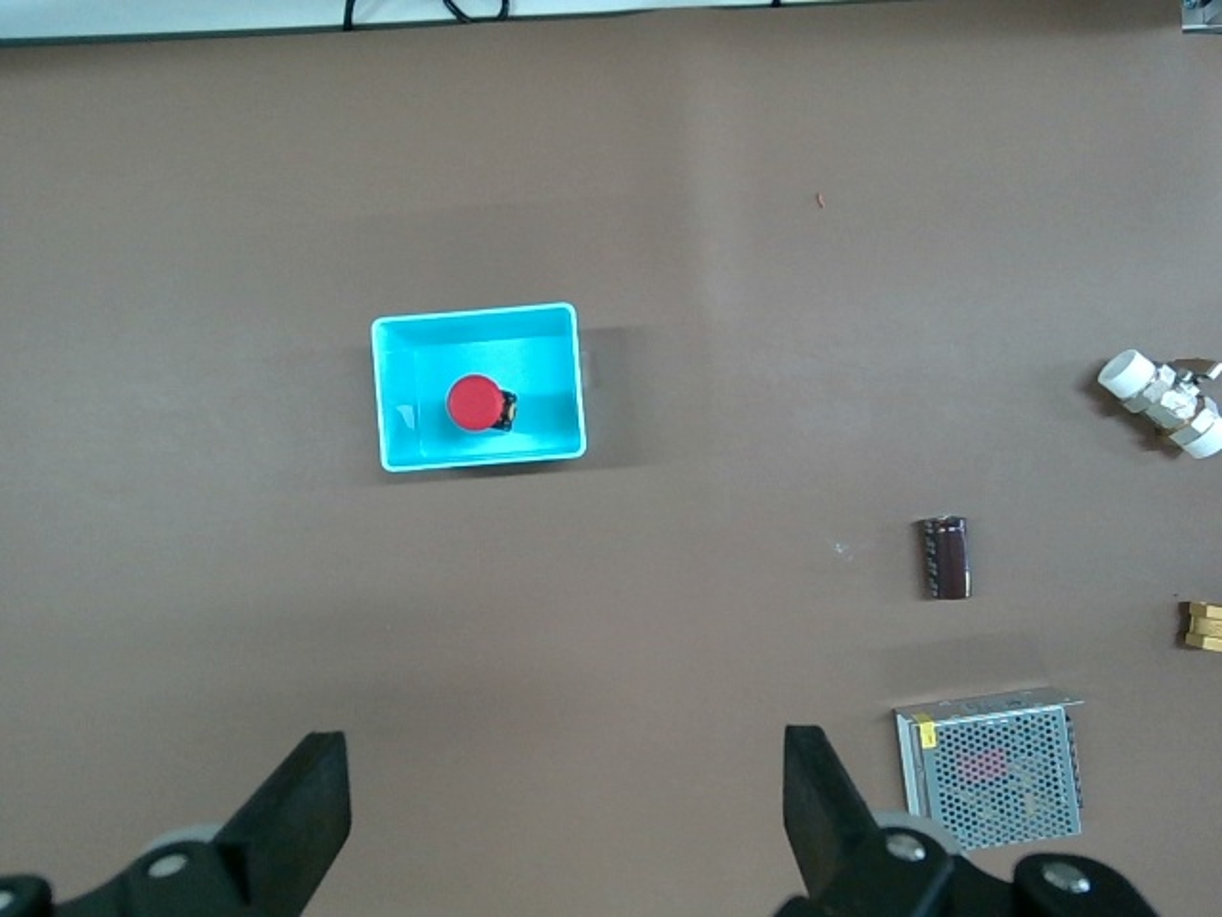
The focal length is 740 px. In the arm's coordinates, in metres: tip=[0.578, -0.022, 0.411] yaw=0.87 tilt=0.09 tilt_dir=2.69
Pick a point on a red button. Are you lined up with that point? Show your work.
Red button: at (478, 402)
Where the gripper would land: (616, 544)
Offset right in the picture ≈ -0.091 m
Offset up in the picture ≈ 0.106 m
Picture right, in the arm's axes = (cos(yaw), sin(yaw)) = (cos(0.87), sin(0.87)) = (0.645, 0.764)
Picture up, in the arm's axes = (-sin(yaw), cos(yaw)) = (-0.764, 0.645)
Move = offset right × picture right + offset up × picture up = -0.091 × (0.645, 0.764) + 0.106 × (-0.764, 0.645) = (-0.140, -0.001) m
Target = tip + move = (0.578, -0.022) + (-0.140, -0.001) = (0.438, -0.023) m
Distance to move = √((-0.140)² + (-0.001)²) = 0.140 m
Lined up (within 0.02 m)? 0.140 ≥ 0.02, so no
